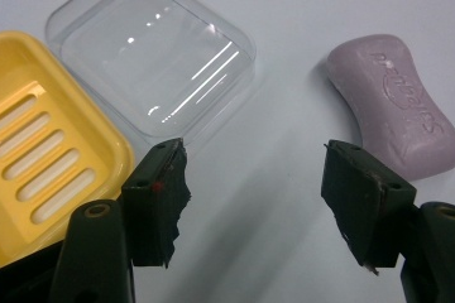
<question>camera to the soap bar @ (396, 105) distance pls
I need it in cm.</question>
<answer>Roughly 14.7 cm.</answer>
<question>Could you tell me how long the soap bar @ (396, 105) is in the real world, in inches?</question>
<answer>Roughly 3.5 in.</answer>
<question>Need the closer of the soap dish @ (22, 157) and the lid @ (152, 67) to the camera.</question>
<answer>The soap dish.</answer>
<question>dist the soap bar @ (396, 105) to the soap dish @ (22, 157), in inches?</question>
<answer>Roughly 8.6 in.</answer>
